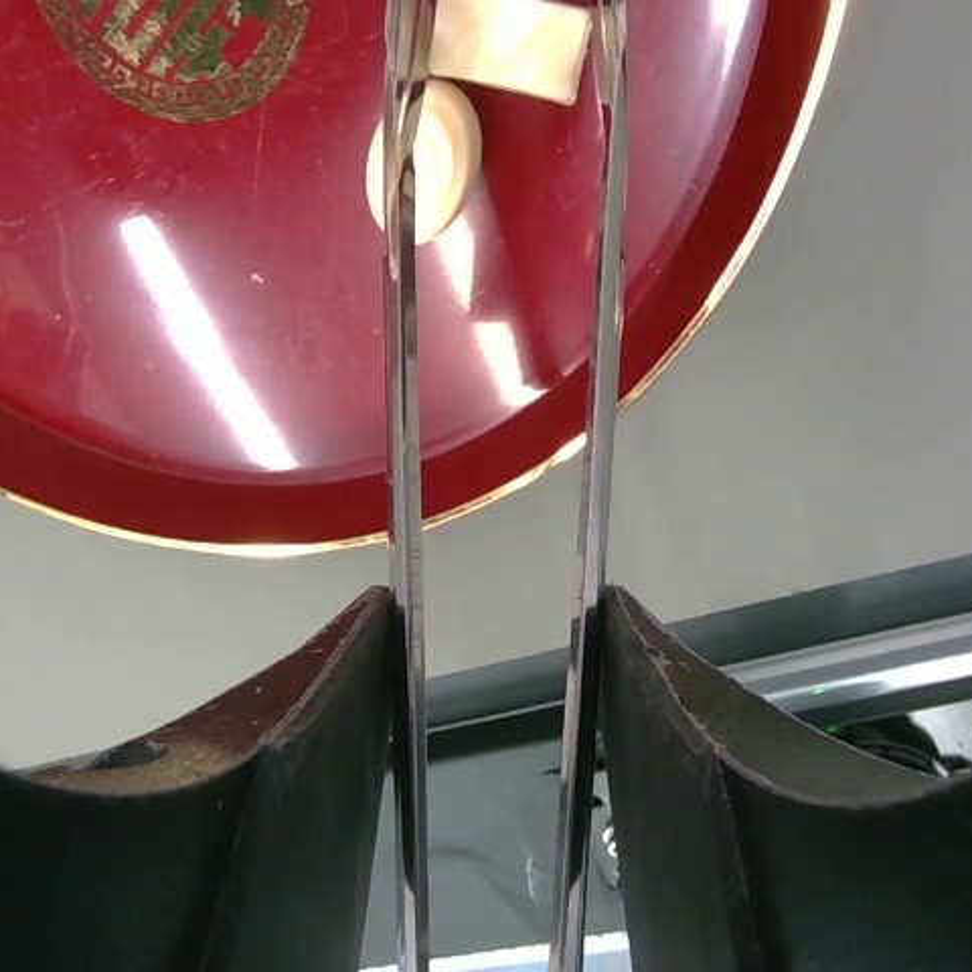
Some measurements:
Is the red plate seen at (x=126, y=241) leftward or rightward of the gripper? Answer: left
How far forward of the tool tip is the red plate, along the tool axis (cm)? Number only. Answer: 11.3
